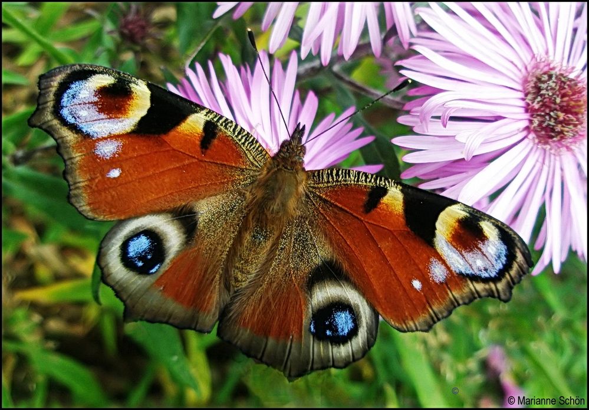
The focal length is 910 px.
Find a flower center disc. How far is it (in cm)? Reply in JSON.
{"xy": [556, 107], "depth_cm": 10.8}
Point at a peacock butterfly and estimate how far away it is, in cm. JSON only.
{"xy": [262, 227], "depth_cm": 9.8}
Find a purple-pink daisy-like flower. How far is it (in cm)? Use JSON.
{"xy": [265, 110], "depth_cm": 11.0}
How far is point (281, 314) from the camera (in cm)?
9.5
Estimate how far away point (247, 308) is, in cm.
9.6
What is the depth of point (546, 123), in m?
0.108
